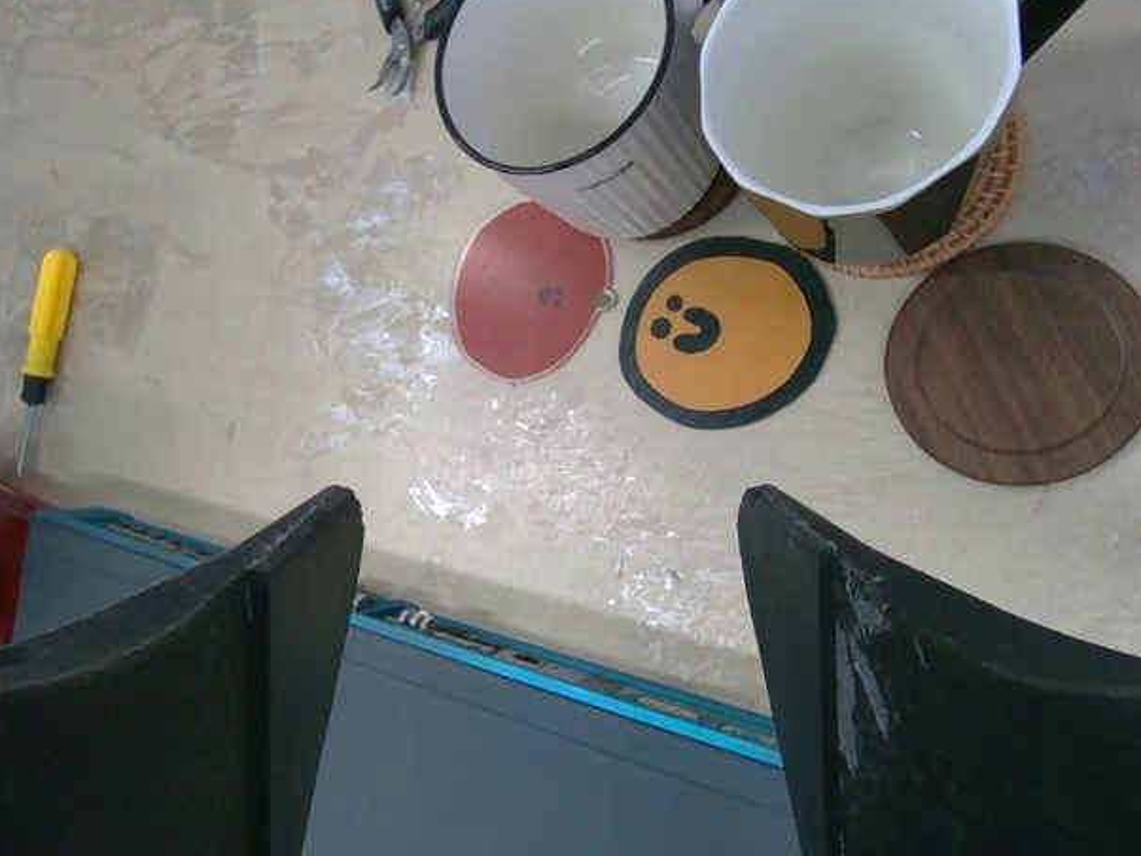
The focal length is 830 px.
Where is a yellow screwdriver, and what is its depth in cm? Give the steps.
Location: (55, 283)
Edge pixels: (17, 467), (63, 249)
Apparent size = sqrt((63 - 17)**2 + (467 - 249)**2) = 223 px
True size ~ 14.7 cm
Depth = focal length * true size / apparent size = 830 * 14.7 / 223 = 54.7 cm
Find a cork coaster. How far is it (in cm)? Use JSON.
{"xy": [996, 201], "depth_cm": 30.8}
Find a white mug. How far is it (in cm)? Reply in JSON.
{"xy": [568, 52], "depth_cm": 30.9}
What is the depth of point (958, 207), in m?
0.254
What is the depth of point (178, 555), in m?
0.418
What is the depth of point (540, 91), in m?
0.314
